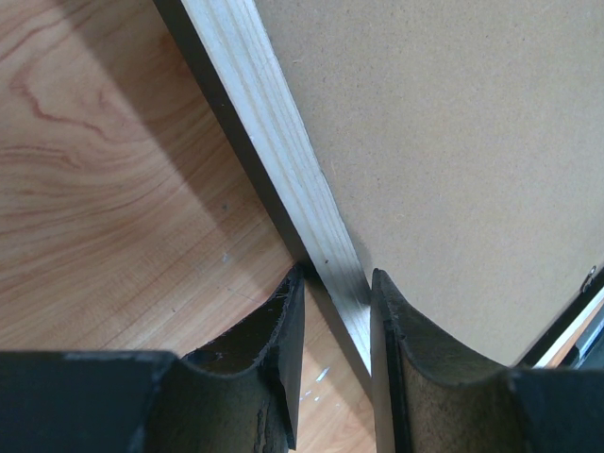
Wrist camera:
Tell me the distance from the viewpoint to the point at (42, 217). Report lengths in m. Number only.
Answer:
0.127
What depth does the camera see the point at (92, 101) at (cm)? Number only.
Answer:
12.5
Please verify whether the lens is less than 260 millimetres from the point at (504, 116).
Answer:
yes
